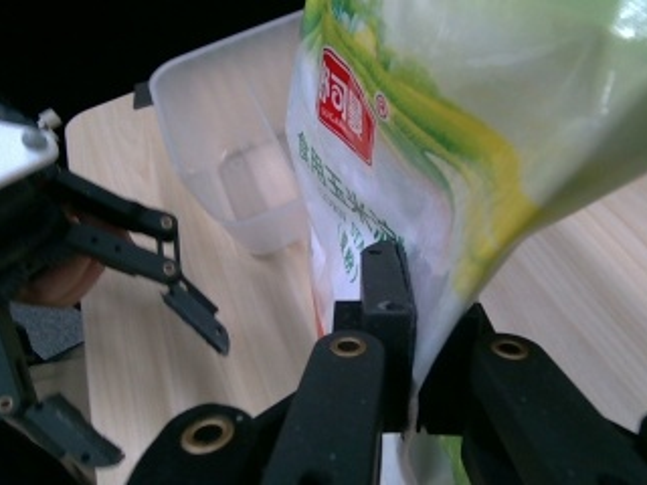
Question: I'm wondering how far the spot at pixel x=37, y=318 is from the green bag at x=457, y=152. Roughly is fine.
Answer: 135 cm

Question: Say how far the spot at pixel x=247, y=330 is from the spot at pixel x=263, y=277. Roughly is fine.
Answer: 4 cm

Question: Report the depth value at the spot at pixel x=247, y=330. Roughly is fine.
Answer: 30 cm

Question: Which is nearer in depth, the green bag at x=457, y=152 or the spot at pixel x=223, y=85?
Answer: The green bag at x=457, y=152

Question: Estimate depth: the spot at pixel x=55, y=316. Roughly is fine.
Answer: 117 cm

Question: Who's farther from the camera here, the spot at pixel x=37, y=318 or the spot at pixel x=486, y=152?
Answer: The spot at pixel x=37, y=318

Question: Give the depth of the spot at pixel x=118, y=372 relative to the camera. Roughly is fine.
Answer: 30 cm

